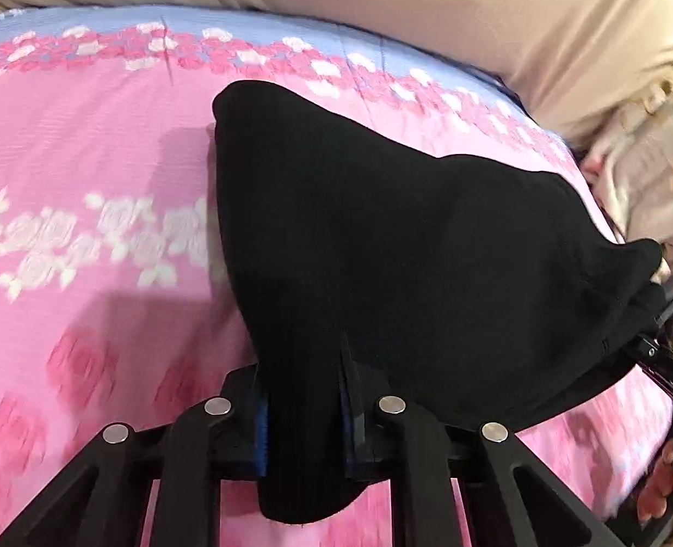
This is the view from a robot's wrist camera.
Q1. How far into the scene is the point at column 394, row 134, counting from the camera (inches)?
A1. Maybe 12.4 in.

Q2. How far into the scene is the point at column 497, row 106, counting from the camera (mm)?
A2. Looks like 510 mm.

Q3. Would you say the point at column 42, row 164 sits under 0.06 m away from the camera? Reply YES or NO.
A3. NO.

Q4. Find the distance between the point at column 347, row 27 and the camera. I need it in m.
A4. I'd say 0.416 m.

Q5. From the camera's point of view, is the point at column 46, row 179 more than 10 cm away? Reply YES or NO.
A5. YES.

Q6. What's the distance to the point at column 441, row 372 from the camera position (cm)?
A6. Roughly 16.6 cm.

